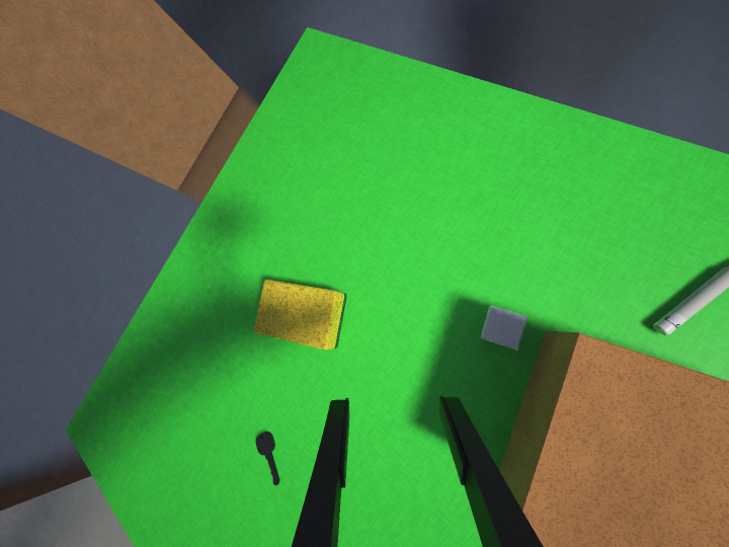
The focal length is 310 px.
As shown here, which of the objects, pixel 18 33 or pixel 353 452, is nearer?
pixel 353 452

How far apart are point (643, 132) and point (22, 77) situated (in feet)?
4.59

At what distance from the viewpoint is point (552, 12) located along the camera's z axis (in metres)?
0.93

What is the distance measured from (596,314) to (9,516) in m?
0.81

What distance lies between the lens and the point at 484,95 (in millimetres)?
321

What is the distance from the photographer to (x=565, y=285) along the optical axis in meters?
0.27

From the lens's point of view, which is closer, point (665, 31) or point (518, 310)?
point (518, 310)

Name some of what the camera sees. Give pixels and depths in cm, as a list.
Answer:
- box [620,449]: 16.6 cm
- sponge [301,314]: 32.0 cm
- pen [694,303]: 22.9 cm
- key [266,451]: 33.4 cm
- cube [503,327]: 25.3 cm

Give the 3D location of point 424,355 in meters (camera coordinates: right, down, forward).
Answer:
(0.059, 0.080, 0.298)

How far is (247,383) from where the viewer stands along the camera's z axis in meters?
0.36

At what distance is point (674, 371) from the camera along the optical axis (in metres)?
0.16

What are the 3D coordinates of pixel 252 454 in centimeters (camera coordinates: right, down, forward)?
(-12.6, 20.3, 34.3)

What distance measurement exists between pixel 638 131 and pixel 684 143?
0.113 ft

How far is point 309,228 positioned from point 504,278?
0.726ft

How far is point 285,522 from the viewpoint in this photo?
31.7 cm

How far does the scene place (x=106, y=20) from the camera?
3.027 ft

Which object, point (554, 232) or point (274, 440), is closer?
point (554, 232)

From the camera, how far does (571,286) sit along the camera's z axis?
0.874ft
